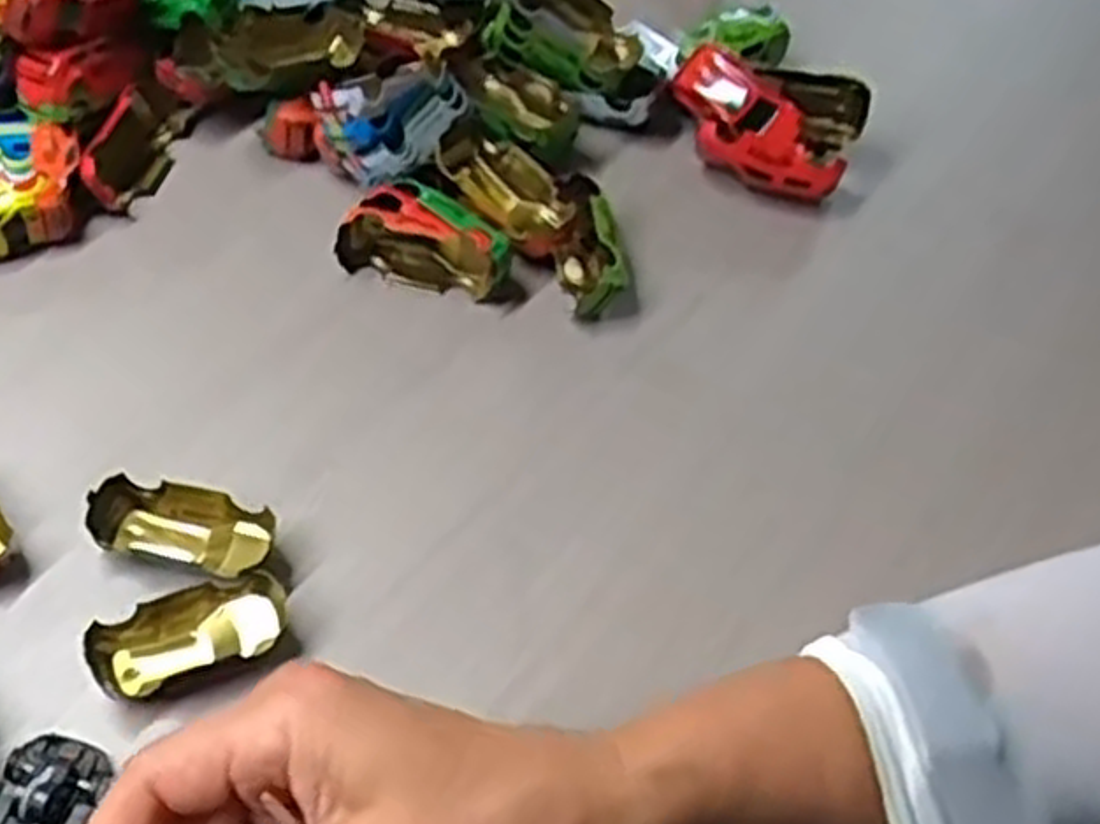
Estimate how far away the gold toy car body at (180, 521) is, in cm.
41.8
